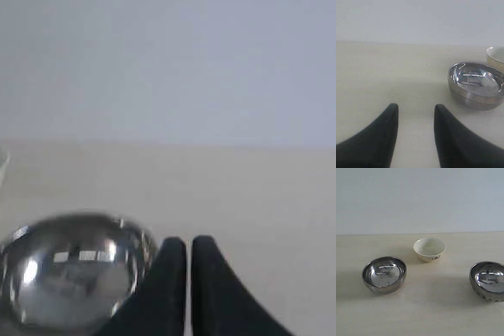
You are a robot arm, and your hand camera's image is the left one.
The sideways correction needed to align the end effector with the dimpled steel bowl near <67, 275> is 10.4 cm to the left.
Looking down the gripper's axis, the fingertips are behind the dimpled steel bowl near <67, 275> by 20.4 cm.
